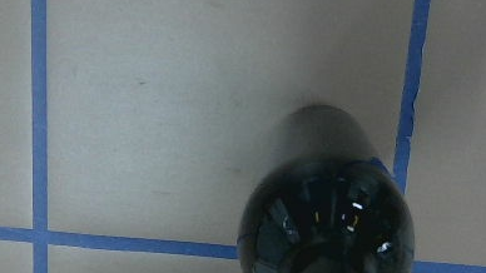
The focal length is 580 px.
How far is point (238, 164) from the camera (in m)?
0.39
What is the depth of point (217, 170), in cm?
39.0
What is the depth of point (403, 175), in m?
0.39
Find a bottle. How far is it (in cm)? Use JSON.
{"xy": [325, 241], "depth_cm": 20.7}
